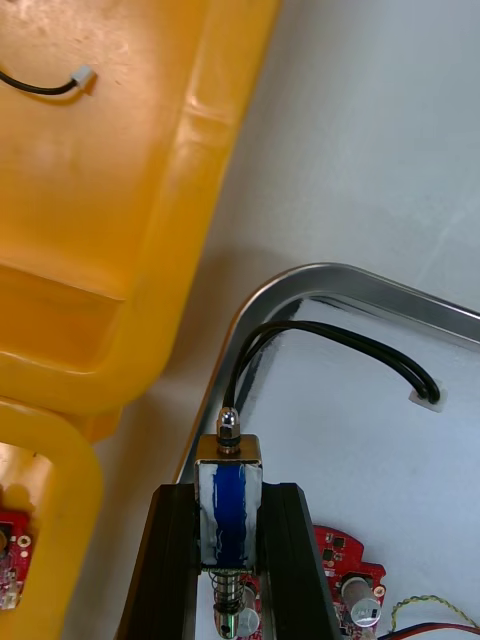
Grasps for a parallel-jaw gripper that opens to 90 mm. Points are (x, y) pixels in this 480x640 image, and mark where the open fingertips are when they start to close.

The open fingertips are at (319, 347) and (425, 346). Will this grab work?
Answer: No

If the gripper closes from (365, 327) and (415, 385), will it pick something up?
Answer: No

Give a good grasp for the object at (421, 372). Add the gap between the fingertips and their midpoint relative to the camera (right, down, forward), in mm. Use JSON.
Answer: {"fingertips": [[352, 374], [394, 318]], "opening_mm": 32, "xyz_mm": [67, 17, 184]}

